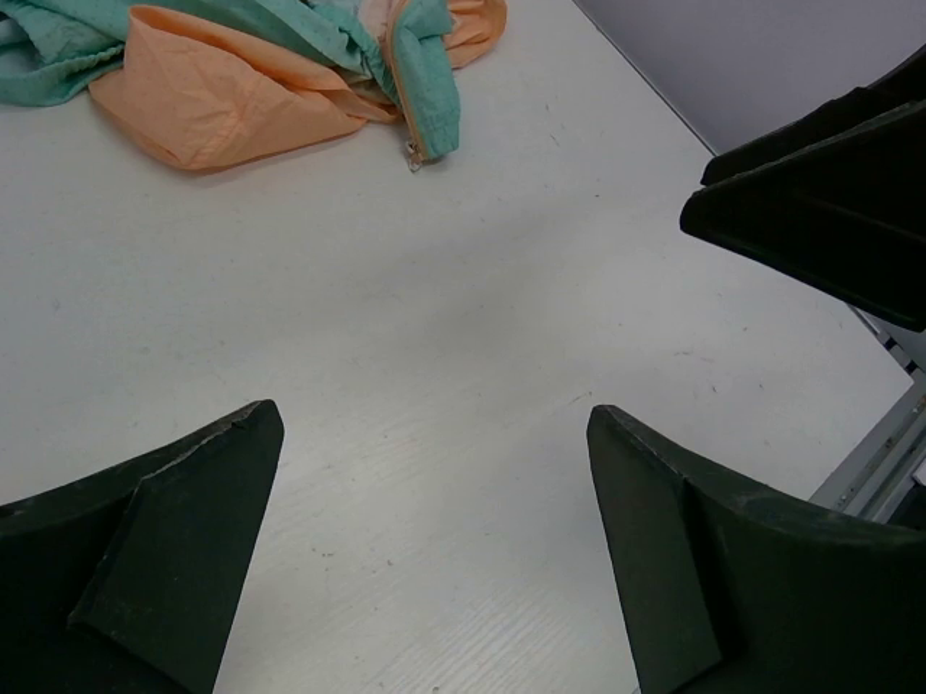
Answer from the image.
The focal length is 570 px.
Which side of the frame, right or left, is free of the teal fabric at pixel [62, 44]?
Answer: right
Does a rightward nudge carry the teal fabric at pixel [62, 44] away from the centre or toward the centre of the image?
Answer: toward the centre
